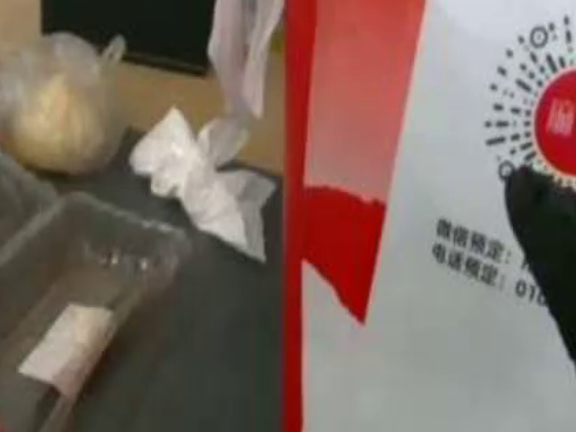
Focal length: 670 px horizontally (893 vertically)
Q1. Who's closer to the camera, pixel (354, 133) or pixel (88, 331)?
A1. Pixel (354, 133)

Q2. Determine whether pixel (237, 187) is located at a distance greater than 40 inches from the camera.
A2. No

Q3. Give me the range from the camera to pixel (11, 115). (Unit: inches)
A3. Approx. 20.7 inches

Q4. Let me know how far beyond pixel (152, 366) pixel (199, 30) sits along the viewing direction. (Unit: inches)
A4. Approx. 13.4 inches

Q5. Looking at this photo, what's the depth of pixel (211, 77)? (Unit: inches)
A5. Approx. 30.1 inches

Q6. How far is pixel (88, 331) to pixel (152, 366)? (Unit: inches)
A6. Approx. 1.7 inches

